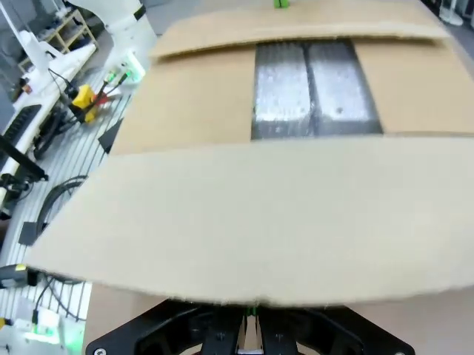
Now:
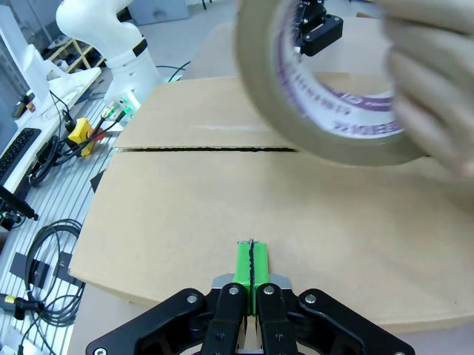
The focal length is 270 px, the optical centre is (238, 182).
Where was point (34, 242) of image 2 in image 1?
[44, 206]
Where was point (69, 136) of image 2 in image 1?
[73, 102]
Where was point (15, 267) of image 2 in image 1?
[24, 237]
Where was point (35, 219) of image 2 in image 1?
[46, 179]
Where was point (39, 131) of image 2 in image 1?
[40, 106]
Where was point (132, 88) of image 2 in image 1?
[133, 50]
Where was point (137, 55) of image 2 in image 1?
[137, 19]
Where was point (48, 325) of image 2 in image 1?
[63, 285]
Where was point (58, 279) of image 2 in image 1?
hidden
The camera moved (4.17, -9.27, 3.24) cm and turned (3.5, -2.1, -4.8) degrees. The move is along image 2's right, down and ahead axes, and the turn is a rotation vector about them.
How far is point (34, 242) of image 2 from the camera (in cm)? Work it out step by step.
In image 1: (44, 206)
Lens distortion: too large to triangulate
Estimated depth ≈ 49.5 cm
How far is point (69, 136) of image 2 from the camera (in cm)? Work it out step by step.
In image 1: (73, 102)
Lens distortion: too large to triangulate
Estimated depth ≈ 60.5 cm
